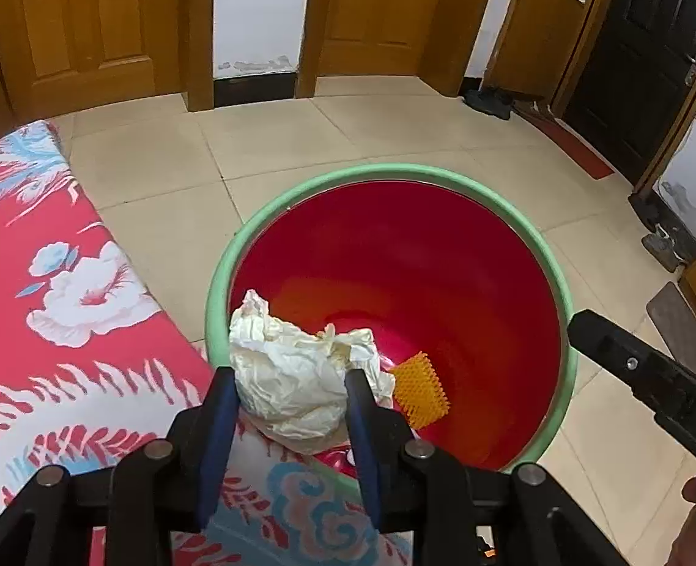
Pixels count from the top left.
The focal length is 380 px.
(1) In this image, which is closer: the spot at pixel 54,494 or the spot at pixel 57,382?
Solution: the spot at pixel 54,494
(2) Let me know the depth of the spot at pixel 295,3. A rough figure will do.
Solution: 111 cm
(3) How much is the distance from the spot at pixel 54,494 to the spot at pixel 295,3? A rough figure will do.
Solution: 151 cm
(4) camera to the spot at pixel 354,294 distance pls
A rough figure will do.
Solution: 40 cm
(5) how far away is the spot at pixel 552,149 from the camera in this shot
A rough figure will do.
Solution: 177 cm
